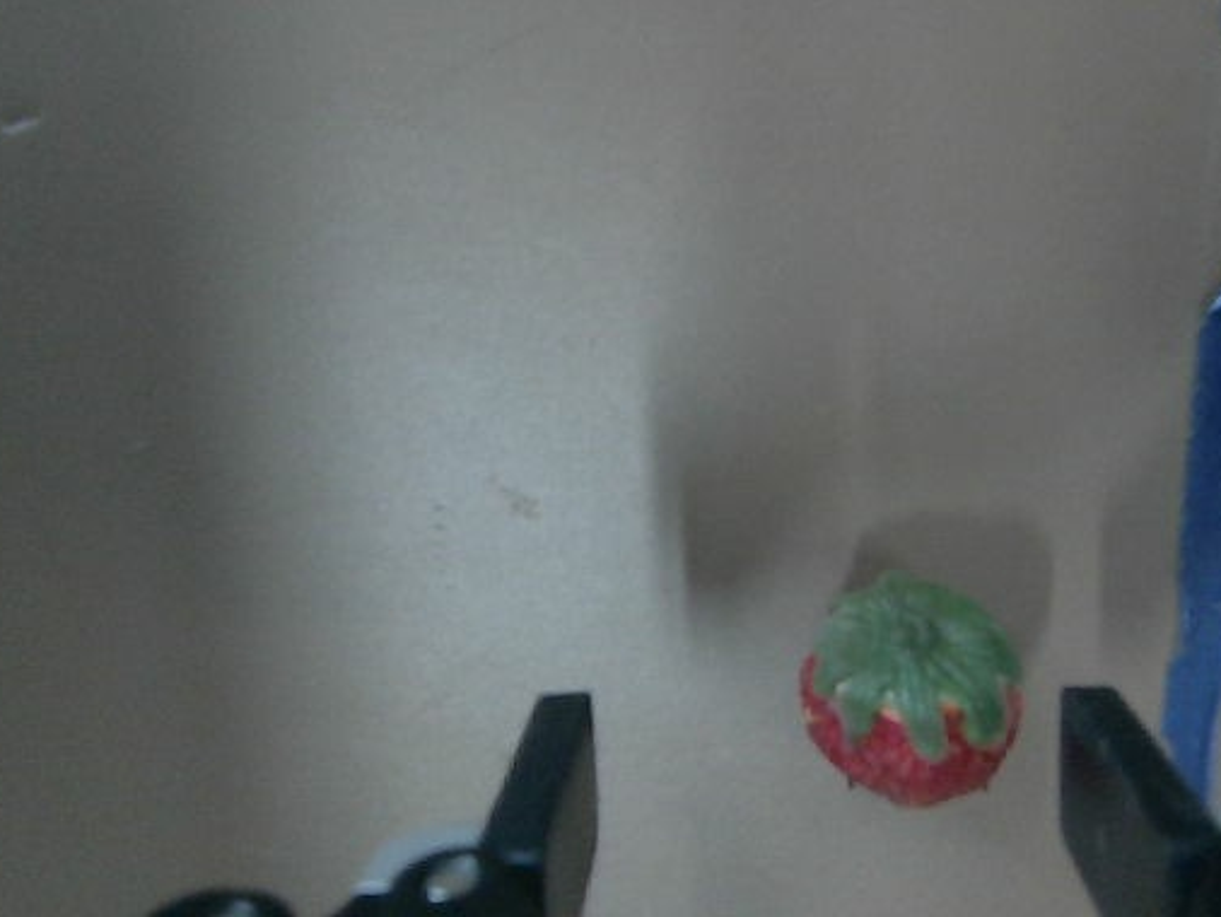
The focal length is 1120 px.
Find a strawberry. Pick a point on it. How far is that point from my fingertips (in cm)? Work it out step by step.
Where the fingertips would meet: pixel (824, 745), depth ≈ 16.0 cm
Strawberry: pixel (910, 676), depth ≈ 16.3 cm
Forward = object depth − fingertip depth = 16.3 − 16.0 = 0.3 cm
Right of the fingertips ≈ 1.3 cm
Down from the fingertips ≈ -0.9 cm
Straight-line distance = √(forward² + right² + down²) = √(0.3² + 1.3² + (-0.9)²) = 1.6 cm
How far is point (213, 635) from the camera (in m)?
0.19
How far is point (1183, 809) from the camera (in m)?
0.12
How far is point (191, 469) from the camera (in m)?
0.18
